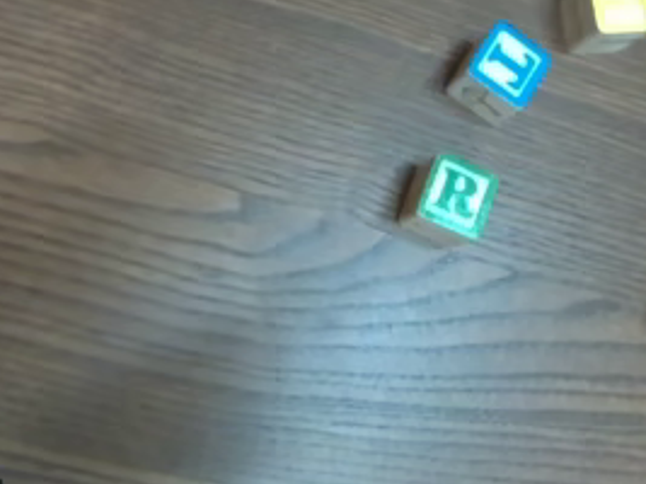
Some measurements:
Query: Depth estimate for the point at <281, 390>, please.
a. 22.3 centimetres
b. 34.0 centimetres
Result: b.
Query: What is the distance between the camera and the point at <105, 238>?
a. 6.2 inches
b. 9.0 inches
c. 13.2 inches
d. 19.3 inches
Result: c.
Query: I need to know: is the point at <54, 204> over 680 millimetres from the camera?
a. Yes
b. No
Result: b.
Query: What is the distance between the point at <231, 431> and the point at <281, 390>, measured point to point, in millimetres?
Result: 27 millimetres
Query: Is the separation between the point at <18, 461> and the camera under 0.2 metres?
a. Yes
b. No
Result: b.
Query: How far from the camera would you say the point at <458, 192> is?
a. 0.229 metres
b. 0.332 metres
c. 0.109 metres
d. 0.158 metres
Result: b.
